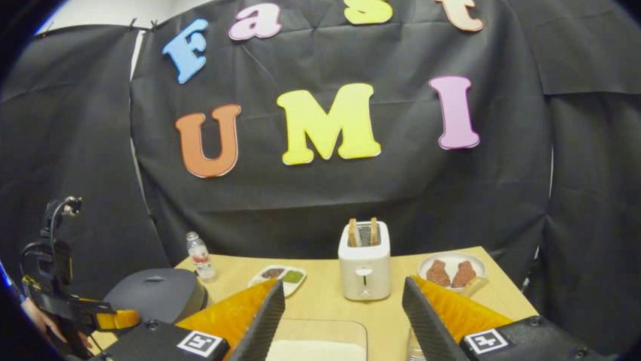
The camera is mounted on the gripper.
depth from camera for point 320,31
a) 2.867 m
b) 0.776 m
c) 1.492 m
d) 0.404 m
b)
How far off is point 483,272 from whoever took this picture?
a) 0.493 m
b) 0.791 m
a)
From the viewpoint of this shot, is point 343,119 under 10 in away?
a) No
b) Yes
a)
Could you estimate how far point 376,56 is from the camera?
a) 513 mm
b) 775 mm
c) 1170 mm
b)
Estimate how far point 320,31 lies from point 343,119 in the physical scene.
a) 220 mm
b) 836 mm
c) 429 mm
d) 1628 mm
c)
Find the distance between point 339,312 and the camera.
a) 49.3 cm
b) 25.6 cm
a)
